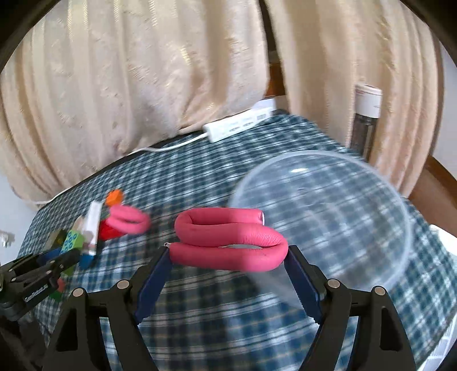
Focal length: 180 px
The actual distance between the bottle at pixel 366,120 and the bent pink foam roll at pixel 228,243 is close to 60 cm.
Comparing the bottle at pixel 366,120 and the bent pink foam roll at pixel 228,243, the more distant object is the bottle.
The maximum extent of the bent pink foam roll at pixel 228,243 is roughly 7 cm.
